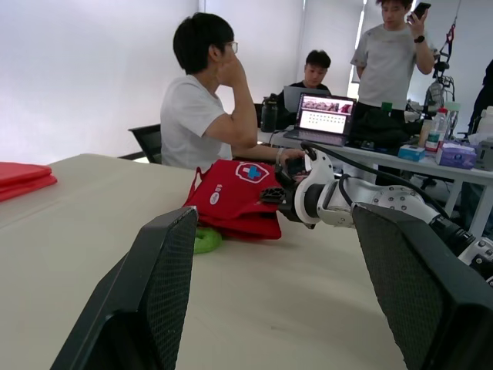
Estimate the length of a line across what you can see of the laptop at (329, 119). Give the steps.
True span ≈ 25.8 cm
Endpoints: (297, 114), (349, 123)
Span in the image = √((349 − 297)² + (123 − 114)²) = 53 px
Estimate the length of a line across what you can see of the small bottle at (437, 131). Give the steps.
True span ≈ 16.9 cm
Endpoints: (431, 151), (445, 109)
Span in the image = √((445 − 431)² + (151 − 109)²) = 44 px
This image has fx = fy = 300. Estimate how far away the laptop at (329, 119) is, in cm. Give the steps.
Depth = focal length × true span ÷ span in the image = 300 × 25.8 ÷ 53 = 146.0 cm
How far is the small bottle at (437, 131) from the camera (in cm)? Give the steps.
Depth = focal length × true span ÷ span in the image = 300 × 16.9 ÷ 44 = 115.2 cm
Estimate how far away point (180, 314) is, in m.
0.08
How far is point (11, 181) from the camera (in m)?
0.55
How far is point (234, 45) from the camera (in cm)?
99.1
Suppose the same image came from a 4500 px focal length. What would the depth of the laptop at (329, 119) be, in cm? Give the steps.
Depth = focal length × true span ÷ span in the image = 4500 × 25.8 ÷ 53 = 2190.6 cm
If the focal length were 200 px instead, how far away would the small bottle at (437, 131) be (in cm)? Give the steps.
Depth = focal length × true span ÷ span in the image = 200 × 16.9 ÷ 44 = 76.8 cm
